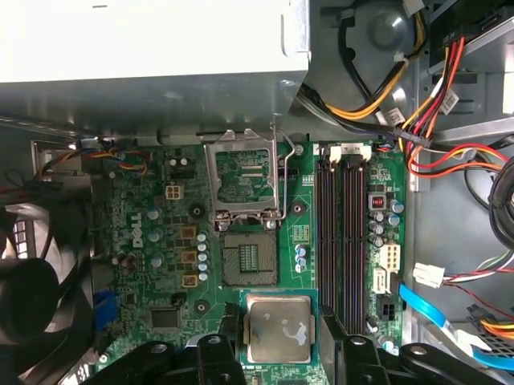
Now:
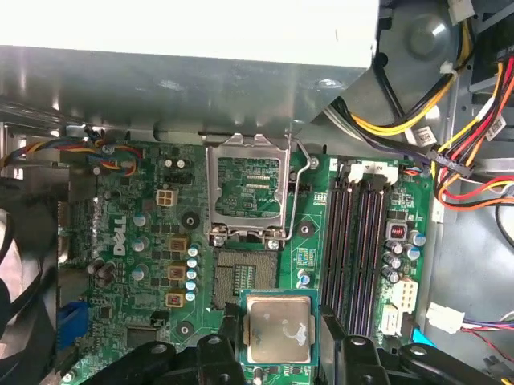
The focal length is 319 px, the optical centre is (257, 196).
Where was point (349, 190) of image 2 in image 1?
[332, 170]
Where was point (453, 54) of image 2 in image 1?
[411, 42]
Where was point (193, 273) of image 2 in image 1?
[204, 256]
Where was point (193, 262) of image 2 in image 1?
[203, 246]
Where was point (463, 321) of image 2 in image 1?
[444, 275]
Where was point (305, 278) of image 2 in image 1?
[302, 251]
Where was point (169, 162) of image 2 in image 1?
[173, 161]
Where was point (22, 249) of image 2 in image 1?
[60, 244]
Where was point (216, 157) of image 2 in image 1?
[213, 153]
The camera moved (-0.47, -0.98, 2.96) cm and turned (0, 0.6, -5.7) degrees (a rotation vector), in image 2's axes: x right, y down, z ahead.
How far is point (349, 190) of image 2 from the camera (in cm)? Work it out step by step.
Same point in image 1: (332, 170)
Lens distortion: small
Corrected for the turn = (332, 170) rotated by (0, -0.6, 5.7) degrees = (331, 177)
Shift in x = 331 − 349 = -18 px
Pixels from centre = 331 − 257 = 74 px
Depth = (focal length × move right − pixels from centre × move ahead) / shift = (319 × (-0.47) − 74 × 2.96) / (-18) = (-149.93 − 219.04) / (-18) = -368.97 / (-18) = 20.5 cm
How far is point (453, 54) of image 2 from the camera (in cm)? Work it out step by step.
Same point in image 1: (411, 42)
Lens distortion: small
Corrected for the turn = (411, 42) rotated by (0, -0.6, 5.7) degrees = (421, 59)
Shift in x = 421 − 453 = -32 px
Pixels from centre = 421 − 257 = 164 px
Depth = (focal length × move right − pixels from centre × move ahead) / shift = (319 × (-0.47) − 164 × 2.96) / (-32) = (-149.93 − 485.44) / (-32) = -635.37 / (-32) = 19.9 cm
